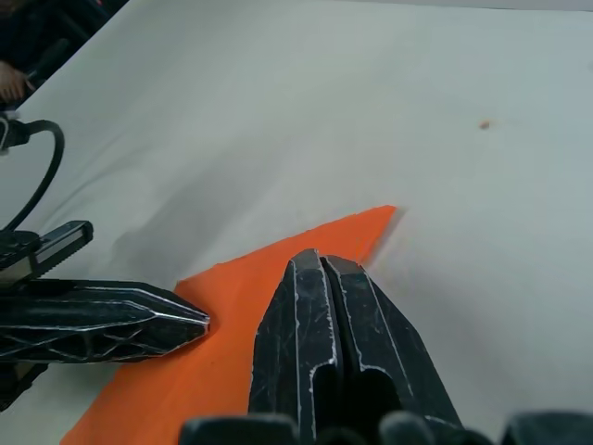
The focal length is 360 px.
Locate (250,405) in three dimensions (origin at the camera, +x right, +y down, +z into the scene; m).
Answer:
(-0.007, 0.030, 0.058)

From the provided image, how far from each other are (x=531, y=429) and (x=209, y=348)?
0.388ft

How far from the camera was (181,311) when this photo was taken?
5.47 inches

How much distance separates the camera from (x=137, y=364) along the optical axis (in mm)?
155

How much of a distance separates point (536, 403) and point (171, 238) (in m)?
0.163

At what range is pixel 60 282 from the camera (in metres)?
0.146

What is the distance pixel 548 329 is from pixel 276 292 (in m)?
0.072

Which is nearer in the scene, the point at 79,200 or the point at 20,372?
the point at 20,372

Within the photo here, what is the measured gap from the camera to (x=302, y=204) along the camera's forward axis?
0.157m

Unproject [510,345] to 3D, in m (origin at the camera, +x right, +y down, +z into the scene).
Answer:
(0.056, 0.033, 0.093)

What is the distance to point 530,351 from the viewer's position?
0.091 metres

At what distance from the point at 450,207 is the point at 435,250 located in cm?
1.7

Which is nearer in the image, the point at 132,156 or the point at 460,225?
the point at 460,225

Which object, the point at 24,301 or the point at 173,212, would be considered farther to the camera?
the point at 173,212

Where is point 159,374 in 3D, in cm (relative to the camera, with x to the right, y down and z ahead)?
(-5.6, 6.3, 14.7)

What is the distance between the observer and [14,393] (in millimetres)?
142

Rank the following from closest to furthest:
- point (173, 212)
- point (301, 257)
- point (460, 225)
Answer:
point (301, 257)
point (460, 225)
point (173, 212)

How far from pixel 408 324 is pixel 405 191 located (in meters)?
0.076

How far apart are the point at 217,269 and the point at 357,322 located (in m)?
0.105

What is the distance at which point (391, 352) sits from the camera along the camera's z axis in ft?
0.201

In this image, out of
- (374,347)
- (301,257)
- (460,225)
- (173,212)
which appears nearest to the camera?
(374,347)

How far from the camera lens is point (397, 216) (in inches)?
5.17

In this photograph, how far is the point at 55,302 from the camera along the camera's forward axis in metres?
0.136
